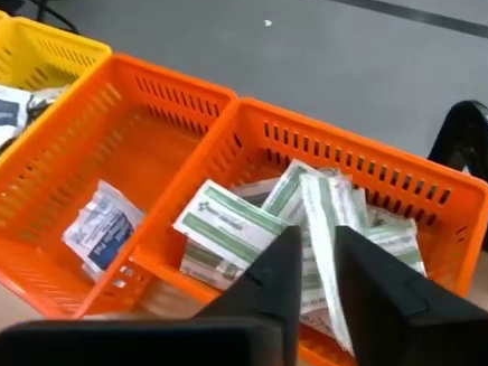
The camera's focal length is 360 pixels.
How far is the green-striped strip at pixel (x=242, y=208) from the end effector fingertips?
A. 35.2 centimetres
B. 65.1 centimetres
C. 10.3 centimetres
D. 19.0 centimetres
C
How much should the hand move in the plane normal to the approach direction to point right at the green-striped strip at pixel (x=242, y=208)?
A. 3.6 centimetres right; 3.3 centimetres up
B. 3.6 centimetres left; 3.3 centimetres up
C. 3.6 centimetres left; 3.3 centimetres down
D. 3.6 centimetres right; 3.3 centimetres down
C
